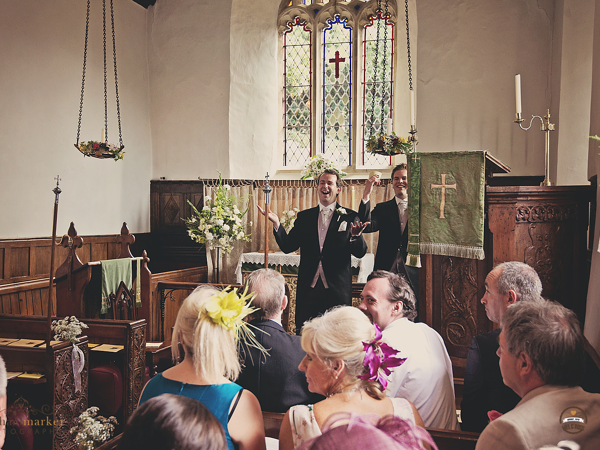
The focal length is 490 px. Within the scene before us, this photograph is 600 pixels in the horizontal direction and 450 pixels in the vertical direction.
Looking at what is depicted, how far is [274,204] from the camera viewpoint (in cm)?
736

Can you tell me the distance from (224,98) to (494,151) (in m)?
4.13

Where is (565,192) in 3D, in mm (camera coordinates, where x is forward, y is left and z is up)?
(2950, -1594, 196)

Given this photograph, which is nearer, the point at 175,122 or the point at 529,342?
the point at 529,342

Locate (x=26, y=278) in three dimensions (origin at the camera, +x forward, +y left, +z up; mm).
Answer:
(5474, 3104, -611)

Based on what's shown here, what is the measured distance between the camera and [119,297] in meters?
4.77

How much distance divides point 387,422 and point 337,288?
291cm

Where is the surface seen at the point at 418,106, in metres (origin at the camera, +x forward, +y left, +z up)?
(6.71, -1.62, 1.63)

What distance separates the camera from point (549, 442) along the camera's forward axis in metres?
1.34

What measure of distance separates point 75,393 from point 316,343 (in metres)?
2.26

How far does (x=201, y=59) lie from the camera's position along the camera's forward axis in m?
7.87

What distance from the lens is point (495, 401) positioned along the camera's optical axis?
1944mm

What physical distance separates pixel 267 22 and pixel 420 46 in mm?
2680

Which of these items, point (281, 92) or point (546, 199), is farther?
point (281, 92)

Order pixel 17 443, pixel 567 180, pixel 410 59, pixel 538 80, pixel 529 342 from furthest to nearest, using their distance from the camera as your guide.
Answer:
pixel 410 59
pixel 538 80
pixel 567 180
pixel 17 443
pixel 529 342

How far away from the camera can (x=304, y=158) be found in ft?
26.4

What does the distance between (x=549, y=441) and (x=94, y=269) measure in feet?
13.9

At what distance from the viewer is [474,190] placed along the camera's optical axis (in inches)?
123

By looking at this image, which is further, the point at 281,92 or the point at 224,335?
the point at 281,92

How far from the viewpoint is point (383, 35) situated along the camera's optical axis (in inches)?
303

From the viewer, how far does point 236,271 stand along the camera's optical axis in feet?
22.4

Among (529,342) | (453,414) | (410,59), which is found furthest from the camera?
(410,59)

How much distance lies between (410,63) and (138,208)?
4730mm
